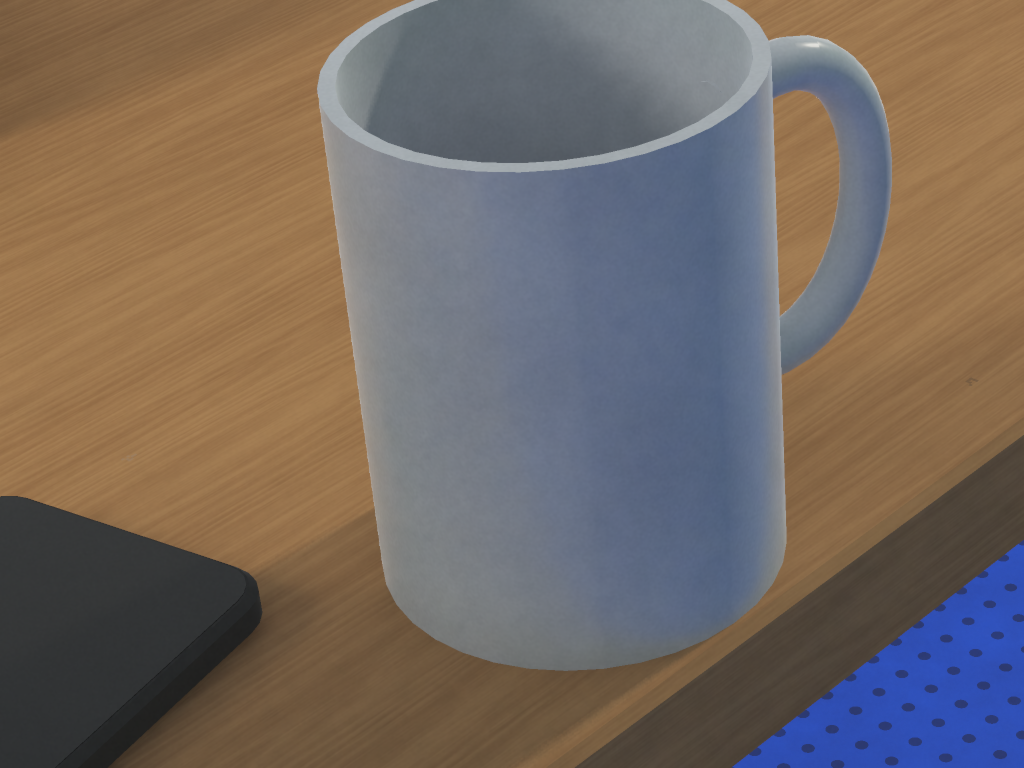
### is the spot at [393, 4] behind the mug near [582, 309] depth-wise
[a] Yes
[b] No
[a] Yes

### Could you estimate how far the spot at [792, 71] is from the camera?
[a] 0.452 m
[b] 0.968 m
[a] 0.452 m

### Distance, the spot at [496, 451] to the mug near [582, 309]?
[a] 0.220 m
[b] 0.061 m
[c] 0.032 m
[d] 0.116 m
[c] 0.032 m

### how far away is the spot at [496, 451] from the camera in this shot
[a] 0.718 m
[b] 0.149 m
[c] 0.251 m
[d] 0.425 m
[d] 0.425 m

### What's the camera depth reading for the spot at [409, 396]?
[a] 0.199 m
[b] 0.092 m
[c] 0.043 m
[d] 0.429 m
[d] 0.429 m

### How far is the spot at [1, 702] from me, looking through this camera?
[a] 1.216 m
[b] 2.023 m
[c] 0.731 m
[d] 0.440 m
[d] 0.440 m

